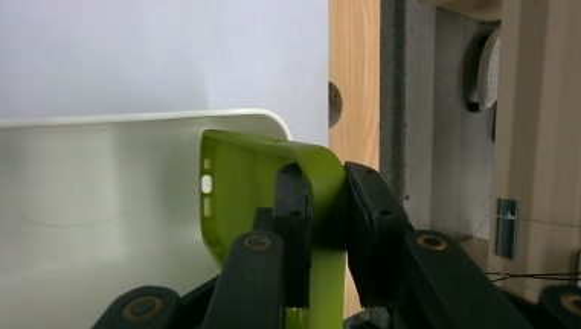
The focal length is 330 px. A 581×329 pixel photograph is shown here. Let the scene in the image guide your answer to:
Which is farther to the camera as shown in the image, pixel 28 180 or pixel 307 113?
pixel 307 113

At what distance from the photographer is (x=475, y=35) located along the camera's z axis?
5.480 feet

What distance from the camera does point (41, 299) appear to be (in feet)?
0.646

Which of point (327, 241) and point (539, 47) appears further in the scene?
point (539, 47)

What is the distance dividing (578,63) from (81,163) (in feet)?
4.241

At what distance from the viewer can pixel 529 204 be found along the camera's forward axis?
3.568 ft

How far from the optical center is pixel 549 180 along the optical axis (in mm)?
1038

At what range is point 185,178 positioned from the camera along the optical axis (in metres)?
0.243

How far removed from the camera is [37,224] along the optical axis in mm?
194

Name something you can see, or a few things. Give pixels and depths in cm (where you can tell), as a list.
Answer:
- pale bin (87, 223): 20.9 cm
- green case (240, 188)

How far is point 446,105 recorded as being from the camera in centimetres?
156.0

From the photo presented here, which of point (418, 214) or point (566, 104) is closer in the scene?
point (566, 104)

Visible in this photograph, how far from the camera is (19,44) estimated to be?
0.185 m

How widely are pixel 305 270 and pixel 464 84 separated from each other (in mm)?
1833

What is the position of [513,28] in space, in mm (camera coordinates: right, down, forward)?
(762, -467, 1122)

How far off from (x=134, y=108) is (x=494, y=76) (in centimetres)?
176.8

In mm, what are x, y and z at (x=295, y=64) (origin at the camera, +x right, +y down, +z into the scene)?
(4, -88, 293)

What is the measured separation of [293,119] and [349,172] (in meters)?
0.203
